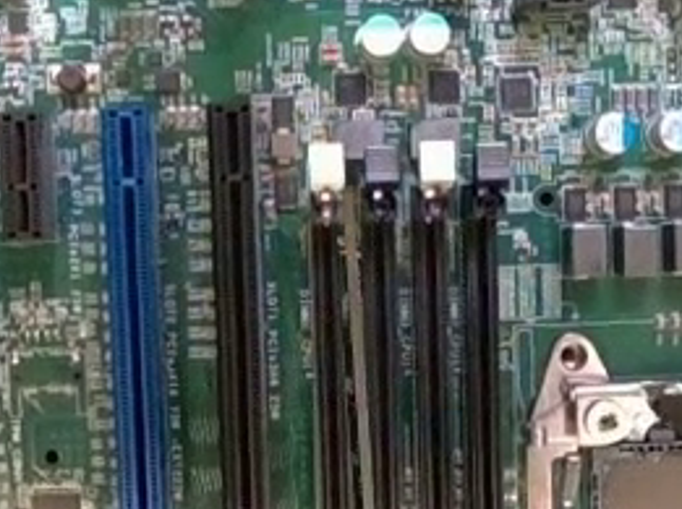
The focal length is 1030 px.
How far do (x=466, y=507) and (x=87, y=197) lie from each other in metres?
0.100

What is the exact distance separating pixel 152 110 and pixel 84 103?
0.046 feet

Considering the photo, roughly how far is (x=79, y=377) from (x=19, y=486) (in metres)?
0.026

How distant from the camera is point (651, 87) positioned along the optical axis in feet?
0.699

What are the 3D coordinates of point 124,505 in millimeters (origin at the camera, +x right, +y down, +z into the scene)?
(-44, 50, 203)

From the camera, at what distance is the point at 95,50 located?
20.8 centimetres

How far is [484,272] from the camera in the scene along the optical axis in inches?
8.17

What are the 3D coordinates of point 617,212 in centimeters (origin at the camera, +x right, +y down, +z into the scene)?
(5.6, -0.8, 21.3)

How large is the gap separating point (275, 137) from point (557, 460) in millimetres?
88

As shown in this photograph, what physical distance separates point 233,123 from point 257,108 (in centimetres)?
1.1

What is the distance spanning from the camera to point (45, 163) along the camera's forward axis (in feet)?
0.662

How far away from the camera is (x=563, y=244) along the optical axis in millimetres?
212

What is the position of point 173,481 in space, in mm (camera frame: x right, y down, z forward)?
(-35, 47, 209)

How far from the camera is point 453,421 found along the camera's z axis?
8.25 inches

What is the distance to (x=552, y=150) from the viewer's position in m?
0.212

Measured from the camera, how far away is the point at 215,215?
202 millimetres

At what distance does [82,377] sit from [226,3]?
82mm

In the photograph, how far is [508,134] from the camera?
0.212 m
